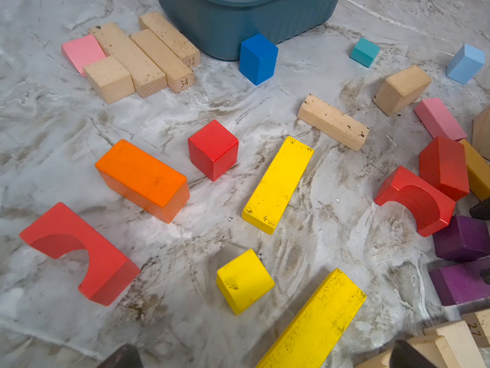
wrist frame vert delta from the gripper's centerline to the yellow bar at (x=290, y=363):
Down by 0.061 metres
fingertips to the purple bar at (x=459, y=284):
0.190 metres
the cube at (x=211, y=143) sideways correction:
Left by 0.042 metres
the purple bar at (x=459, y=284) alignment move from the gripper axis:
Right by 0.157 metres; down by 0.052 metres
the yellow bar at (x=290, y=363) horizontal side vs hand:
Right
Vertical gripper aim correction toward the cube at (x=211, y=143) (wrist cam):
Up
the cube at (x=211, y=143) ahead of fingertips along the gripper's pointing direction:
0.134 metres
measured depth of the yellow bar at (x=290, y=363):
0.156 metres
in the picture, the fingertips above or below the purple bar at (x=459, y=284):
Below
